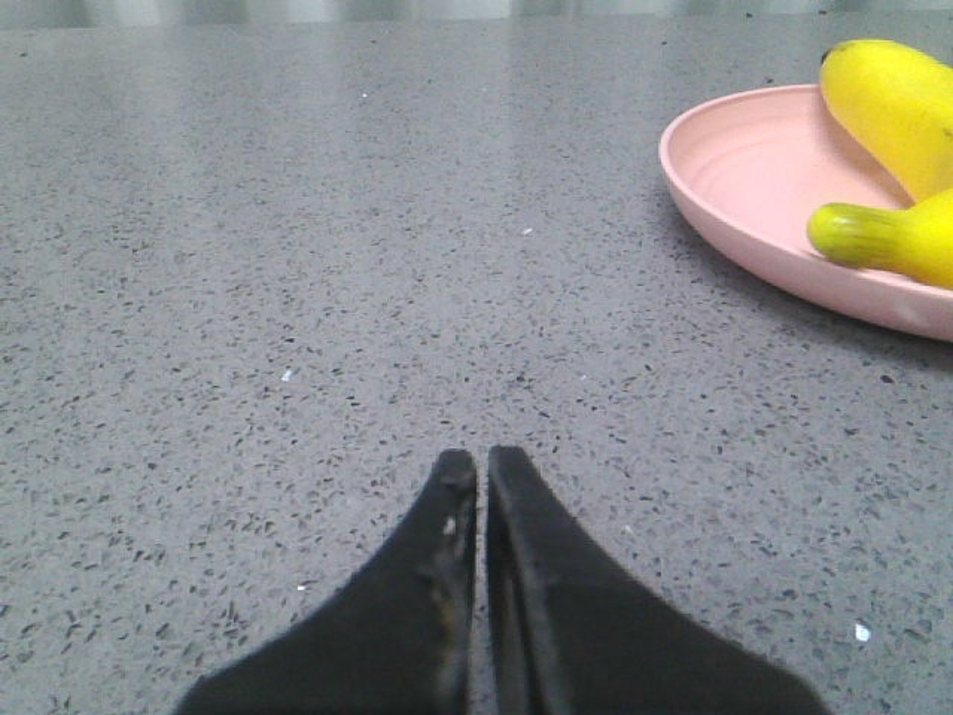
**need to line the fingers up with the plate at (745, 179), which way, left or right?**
Right

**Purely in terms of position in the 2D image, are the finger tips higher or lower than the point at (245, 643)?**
Higher

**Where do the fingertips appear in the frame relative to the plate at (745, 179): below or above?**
Below

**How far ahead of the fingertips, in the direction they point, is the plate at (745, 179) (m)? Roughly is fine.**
0.23 m

